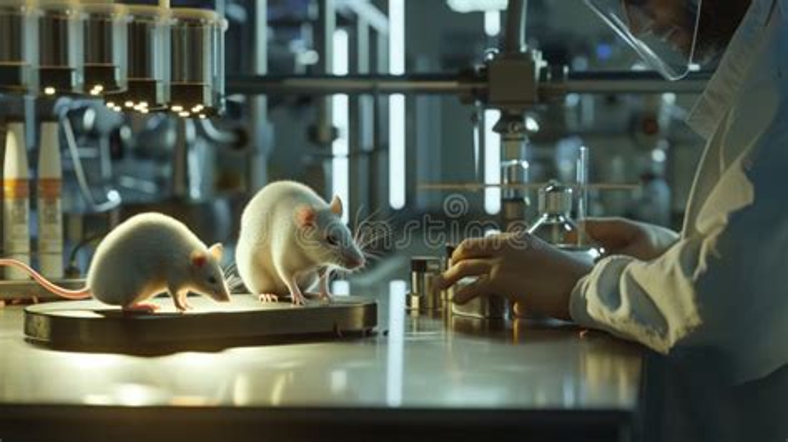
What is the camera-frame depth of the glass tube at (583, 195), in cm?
253.0
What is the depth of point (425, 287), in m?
2.484
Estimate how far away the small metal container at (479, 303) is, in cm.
238.0
